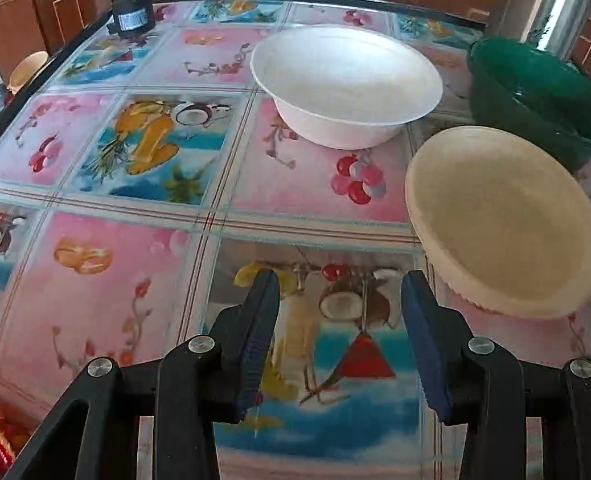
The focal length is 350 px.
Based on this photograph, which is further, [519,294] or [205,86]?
[205,86]

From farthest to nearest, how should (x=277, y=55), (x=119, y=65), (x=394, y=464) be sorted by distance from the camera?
(x=119, y=65), (x=277, y=55), (x=394, y=464)

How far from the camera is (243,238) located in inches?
8.88

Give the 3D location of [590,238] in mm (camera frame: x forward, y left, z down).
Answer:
(172, -193, 6)

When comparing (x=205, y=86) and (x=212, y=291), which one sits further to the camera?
(x=205, y=86)

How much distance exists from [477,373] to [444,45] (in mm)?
450

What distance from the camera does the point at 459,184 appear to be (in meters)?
0.230

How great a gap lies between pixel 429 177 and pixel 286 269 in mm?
105

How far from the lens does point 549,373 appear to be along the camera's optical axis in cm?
6.6

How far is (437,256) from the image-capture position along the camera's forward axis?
16.4 centimetres

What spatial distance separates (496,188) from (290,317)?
0.178 metres

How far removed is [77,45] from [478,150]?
1.734ft

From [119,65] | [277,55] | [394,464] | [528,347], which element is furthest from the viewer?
[119,65]

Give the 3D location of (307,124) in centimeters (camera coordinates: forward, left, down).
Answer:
(23.5, -0.8, -8.0)

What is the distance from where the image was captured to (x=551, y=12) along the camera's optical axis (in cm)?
25.5

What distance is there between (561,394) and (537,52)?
383 mm

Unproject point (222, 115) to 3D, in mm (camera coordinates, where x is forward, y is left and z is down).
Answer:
(291, 66, -107)

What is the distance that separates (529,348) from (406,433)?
9.7 centimetres

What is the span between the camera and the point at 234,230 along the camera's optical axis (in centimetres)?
22.9

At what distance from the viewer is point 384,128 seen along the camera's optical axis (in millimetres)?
218

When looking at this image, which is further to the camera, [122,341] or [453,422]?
[122,341]

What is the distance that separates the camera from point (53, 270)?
0.208 m

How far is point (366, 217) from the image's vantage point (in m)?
0.235
